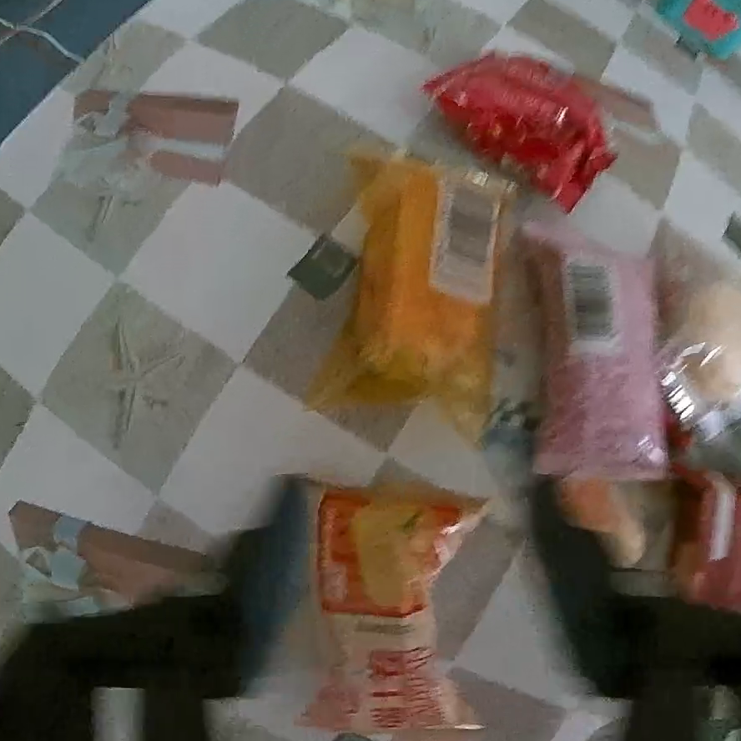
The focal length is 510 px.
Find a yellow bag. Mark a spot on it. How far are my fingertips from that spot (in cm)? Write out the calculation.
Where the fingertips would meet: at (411, 489), depth ≈ 13.1 cm
Yellow bag: at (424, 292), depth ≈ 16.5 cm
Forward = object depth − fingertip depth = 16.5 − 13.1 = 3.4 cm
Right of the fingertips ≈ 0.4 cm
Down from the fingertips ≈ -5.5 cm
Total distance = √(forward² + right² + down²) = √(3.4² + 0.4² + (-5.5)²) = 6.5 cm
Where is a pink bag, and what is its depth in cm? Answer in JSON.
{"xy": [599, 359], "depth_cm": 18.4}
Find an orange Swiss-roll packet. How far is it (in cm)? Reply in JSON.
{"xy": [386, 605], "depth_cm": 14.9}
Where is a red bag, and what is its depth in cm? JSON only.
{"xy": [520, 125], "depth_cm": 21.3}
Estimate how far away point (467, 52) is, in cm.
25.0
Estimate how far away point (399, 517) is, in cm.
15.9
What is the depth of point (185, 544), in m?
0.170
